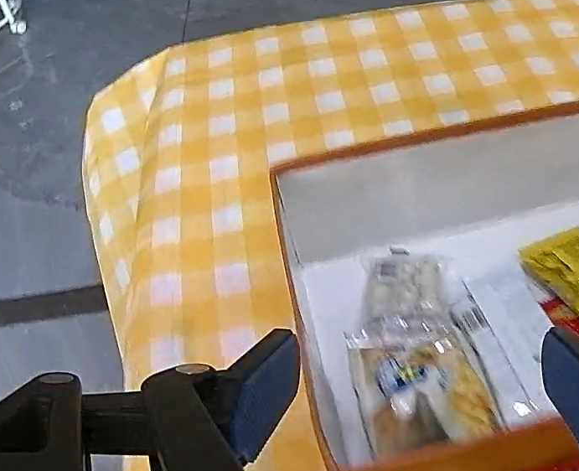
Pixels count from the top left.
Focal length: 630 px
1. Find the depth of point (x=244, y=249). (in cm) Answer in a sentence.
From the lens, point (x=244, y=249) is about 51.7 cm away.
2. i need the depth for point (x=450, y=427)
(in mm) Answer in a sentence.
The camera is separated from point (x=450, y=427) by 344 mm.
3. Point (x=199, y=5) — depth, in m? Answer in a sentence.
Point (x=199, y=5) lies at roughly 1.624 m from the camera.
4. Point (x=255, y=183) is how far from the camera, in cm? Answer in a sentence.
In this image, the depth of point (x=255, y=183) is roughly 56.2 cm.
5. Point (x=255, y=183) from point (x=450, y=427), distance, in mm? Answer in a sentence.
The vector from point (x=255, y=183) to point (x=450, y=427) has a length of 295 mm.
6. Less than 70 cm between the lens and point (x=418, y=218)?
yes
